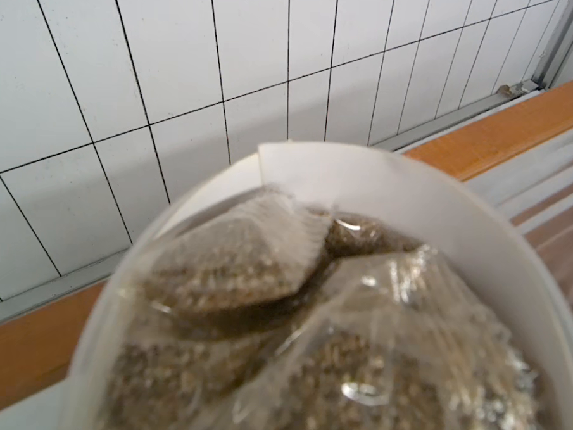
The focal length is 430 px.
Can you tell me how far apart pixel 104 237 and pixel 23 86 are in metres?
0.183

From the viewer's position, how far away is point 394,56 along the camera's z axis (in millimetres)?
500

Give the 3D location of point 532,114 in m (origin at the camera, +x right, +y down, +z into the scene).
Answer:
(0.113, -0.044, 0.191)

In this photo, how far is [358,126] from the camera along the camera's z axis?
55.7cm

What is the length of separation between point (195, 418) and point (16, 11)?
0.967ft

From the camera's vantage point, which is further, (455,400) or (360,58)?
(360,58)

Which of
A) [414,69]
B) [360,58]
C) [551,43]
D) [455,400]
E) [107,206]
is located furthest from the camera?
[551,43]

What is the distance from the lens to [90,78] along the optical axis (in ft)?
1.044

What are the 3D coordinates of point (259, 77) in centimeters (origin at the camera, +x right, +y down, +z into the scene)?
(-2.7, -13.2, 42.1)

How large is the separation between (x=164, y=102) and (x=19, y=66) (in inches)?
4.52

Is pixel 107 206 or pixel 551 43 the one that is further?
pixel 551 43

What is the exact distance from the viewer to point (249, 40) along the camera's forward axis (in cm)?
38.1

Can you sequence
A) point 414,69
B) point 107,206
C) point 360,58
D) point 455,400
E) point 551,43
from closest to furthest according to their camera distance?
point 455,400 → point 107,206 → point 360,58 → point 414,69 → point 551,43

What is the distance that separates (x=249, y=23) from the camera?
36.8 cm

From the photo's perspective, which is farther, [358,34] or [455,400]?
[358,34]

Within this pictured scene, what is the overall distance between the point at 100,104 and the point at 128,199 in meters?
0.114

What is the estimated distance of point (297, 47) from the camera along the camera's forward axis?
0.420 meters

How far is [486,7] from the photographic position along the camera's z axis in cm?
52.1

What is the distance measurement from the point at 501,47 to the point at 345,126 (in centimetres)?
27.3

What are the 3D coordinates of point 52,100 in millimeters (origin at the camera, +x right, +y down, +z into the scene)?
(-177, -82, 316)

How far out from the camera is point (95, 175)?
387 millimetres

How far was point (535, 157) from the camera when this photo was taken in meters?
0.178

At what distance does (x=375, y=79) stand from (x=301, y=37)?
0.448 feet
